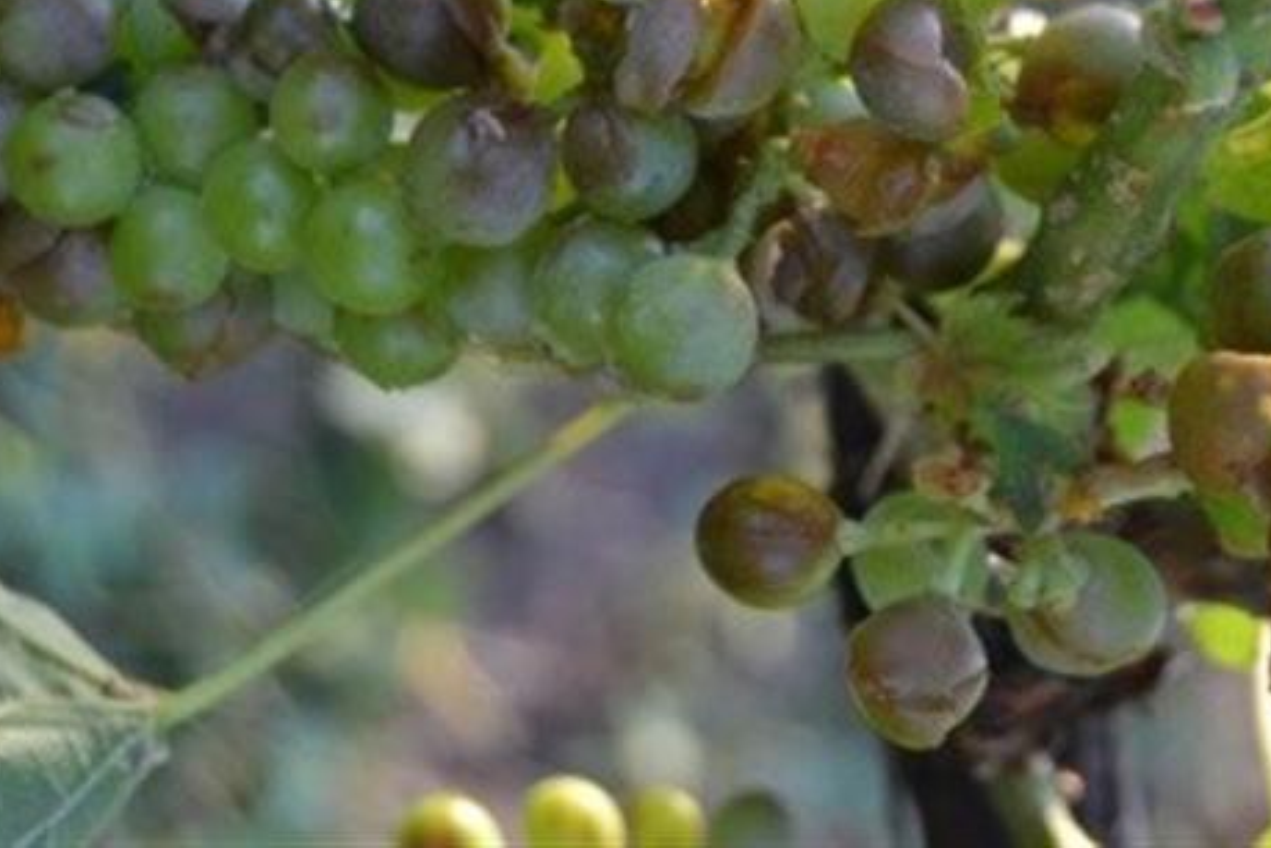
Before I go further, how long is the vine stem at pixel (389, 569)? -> Based on the photo, the length of the vine stem at pixel (389, 569) is estimated at 6 cm.
